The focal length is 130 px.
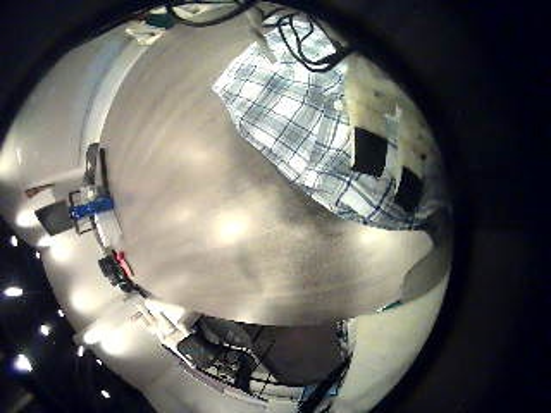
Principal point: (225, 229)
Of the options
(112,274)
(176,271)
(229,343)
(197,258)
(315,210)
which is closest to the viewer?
(315,210)

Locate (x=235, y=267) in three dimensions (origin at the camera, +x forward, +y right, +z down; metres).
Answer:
(0.256, 0.022, 0.079)

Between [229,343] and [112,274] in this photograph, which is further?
[112,274]

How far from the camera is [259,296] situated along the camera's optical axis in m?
0.249

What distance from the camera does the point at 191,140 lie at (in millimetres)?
214

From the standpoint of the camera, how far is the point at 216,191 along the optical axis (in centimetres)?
22.4

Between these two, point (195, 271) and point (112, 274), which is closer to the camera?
point (195, 271)

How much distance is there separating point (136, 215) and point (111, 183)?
365mm

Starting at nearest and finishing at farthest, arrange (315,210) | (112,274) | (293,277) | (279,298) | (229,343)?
(315,210) → (293,277) → (279,298) → (229,343) → (112,274)

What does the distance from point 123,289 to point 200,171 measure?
4.909 metres

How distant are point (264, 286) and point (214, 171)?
0.236 m

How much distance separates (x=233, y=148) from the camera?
18.3 cm

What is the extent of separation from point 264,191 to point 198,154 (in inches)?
5.53

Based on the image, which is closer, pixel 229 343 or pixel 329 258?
pixel 329 258

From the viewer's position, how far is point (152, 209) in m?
0.351

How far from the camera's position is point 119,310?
9.381 ft

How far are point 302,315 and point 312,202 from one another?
228 millimetres

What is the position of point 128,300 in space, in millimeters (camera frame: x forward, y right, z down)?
(3254, -3150, 2350)

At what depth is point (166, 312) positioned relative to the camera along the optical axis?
5.227 feet

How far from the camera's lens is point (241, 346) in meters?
0.999

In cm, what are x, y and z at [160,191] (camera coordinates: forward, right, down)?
(30.5, -16.3, -9.6)

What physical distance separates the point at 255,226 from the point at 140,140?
0.416 m

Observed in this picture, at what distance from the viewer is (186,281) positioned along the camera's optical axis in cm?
37.3
